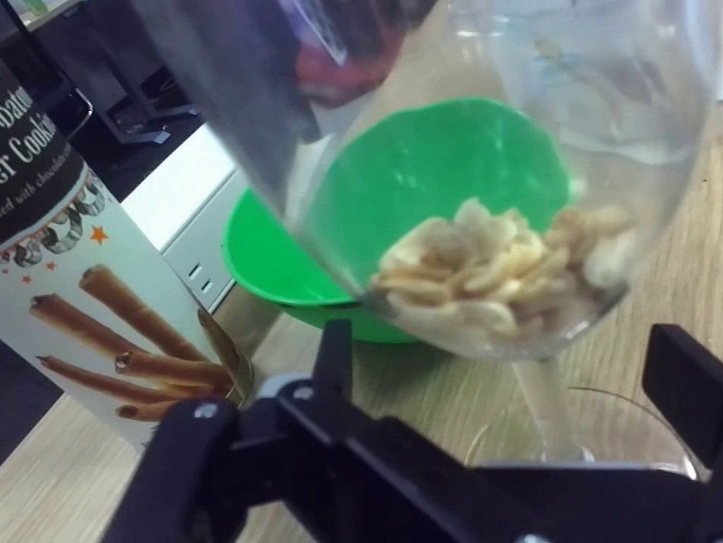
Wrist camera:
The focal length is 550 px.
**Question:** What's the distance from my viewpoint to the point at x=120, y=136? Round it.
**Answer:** 115 inches

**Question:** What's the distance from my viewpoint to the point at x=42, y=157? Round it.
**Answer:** 7 inches

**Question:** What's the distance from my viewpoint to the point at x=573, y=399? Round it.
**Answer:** 8 inches

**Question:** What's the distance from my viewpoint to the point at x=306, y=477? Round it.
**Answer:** 5 inches

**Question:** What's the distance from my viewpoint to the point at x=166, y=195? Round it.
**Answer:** 14 inches

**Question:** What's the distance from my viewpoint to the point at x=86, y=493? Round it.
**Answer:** 10 inches

